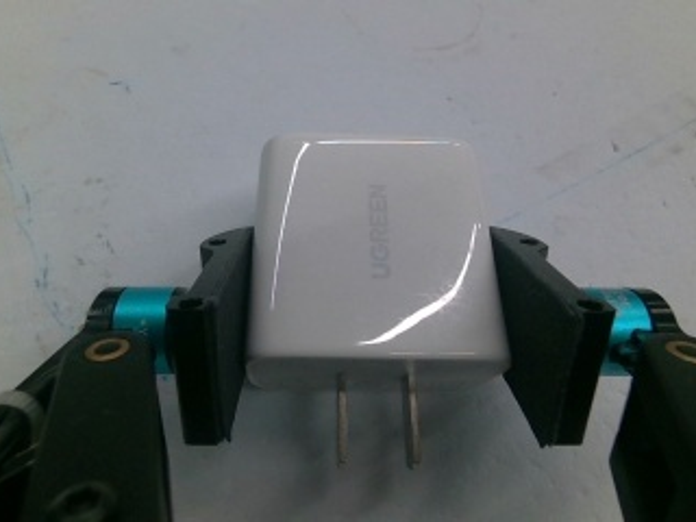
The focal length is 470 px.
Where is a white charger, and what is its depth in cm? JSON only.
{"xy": [375, 309], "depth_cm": 7.6}
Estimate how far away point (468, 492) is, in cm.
9.4
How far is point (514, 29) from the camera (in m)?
0.161
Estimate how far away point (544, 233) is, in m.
0.123
